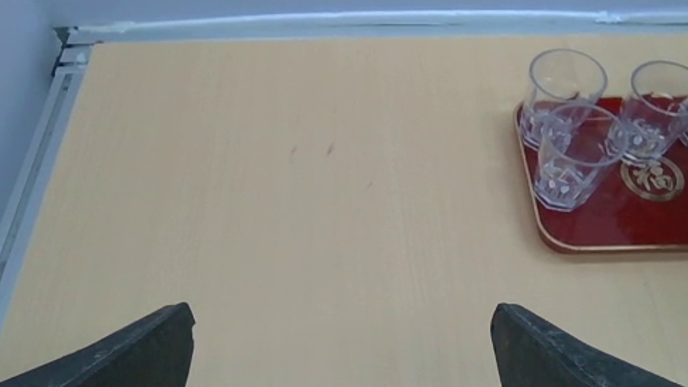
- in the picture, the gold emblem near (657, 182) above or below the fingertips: above
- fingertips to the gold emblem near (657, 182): 43.3cm
